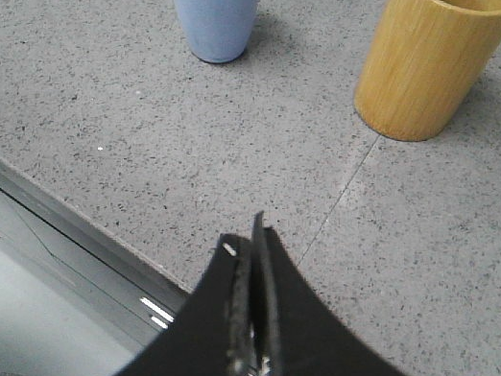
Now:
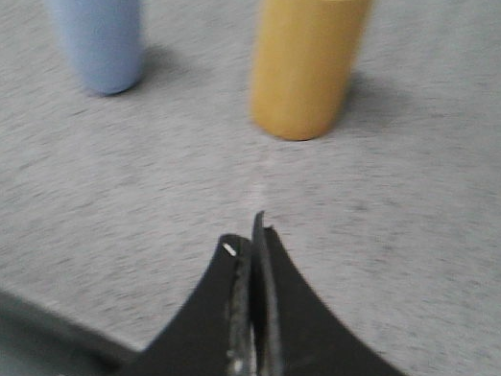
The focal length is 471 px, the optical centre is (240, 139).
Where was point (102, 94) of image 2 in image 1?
[209, 62]
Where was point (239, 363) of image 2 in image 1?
on the gripper
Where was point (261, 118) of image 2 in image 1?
[369, 112]
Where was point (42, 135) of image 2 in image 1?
[152, 99]
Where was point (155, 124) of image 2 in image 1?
[259, 101]
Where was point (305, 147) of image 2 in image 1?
[411, 149]
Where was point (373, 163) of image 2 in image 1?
[483, 179]
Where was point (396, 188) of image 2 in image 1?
out of view
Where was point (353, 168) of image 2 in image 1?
[460, 181]
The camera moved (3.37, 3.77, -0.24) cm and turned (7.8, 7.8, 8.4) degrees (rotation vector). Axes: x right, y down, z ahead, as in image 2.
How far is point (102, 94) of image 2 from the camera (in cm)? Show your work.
Match in image 1: (209, 62)
Lens distortion: small
With the camera's turn undone = (209, 62) rotated by (-7.8, -7.8, -8.4) degrees = (138, 136)
Shift in y = 136 - 94 = 42 px
Pixels from centre = 136 - 139 = -3 px
Depth = (focal length * move down - pixels from centre * move ahead) / shift = (471 * 3.77 - (-3) * (-0.24)) / 42 = (1775.67 - 0.72) / 42 = 1774.95 / 42 = 42.3 cm
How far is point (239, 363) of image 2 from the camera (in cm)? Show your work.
Match in image 1: it moves with the camera, so can't triangulate
Estimated depth: about 6.7 cm
